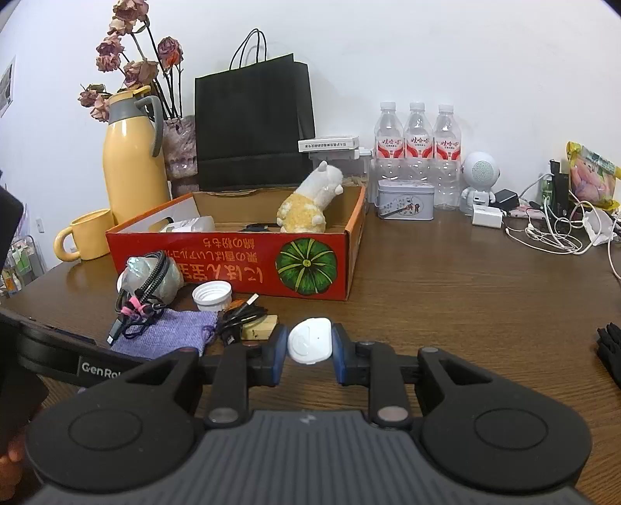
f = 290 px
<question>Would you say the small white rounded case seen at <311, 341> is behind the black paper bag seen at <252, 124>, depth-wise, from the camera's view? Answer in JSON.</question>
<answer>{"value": false}</answer>
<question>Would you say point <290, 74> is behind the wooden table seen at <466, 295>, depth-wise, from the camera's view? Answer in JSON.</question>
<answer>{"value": true}</answer>
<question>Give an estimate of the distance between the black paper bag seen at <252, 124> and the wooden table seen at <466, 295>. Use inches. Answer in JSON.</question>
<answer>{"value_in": 19.6}</answer>
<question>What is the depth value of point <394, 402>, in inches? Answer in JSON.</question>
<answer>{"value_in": 2.4}</answer>
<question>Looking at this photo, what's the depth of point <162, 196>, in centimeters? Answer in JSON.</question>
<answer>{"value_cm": 53.9}</answer>
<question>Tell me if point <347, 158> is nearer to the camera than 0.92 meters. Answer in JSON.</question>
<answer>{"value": true}</answer>
